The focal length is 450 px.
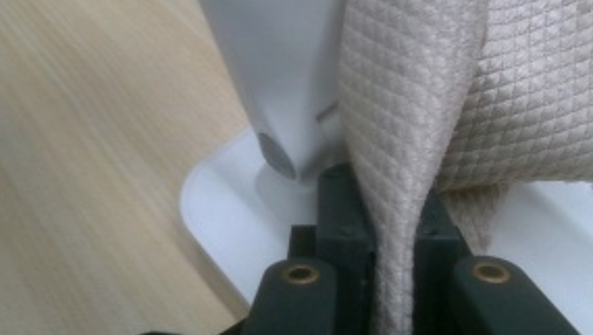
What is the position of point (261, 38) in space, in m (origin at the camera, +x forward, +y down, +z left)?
(0.084, -0.024, 0.006)

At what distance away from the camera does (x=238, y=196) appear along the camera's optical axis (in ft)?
0.411

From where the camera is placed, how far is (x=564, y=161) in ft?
0.270

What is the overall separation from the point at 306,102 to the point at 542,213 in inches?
3.11

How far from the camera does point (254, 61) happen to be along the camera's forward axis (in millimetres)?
85

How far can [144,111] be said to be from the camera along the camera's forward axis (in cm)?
16.3

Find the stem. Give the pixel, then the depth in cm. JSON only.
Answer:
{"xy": [263, 36], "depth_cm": 8.4}

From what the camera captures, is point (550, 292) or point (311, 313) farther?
point (550, 292)

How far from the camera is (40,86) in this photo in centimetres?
17.2

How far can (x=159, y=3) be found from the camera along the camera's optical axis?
0.623 feet

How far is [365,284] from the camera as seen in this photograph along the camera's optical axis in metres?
0.081

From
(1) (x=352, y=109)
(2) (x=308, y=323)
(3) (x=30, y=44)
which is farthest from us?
(3) (x=30, y=44)

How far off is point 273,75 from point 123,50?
113mm

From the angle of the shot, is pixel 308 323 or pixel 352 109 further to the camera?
pixel 352 109

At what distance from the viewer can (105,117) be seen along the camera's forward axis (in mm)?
163

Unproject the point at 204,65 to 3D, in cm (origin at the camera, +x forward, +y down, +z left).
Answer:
(17.2, -3.8, 3.4)

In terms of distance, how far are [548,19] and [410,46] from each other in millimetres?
28
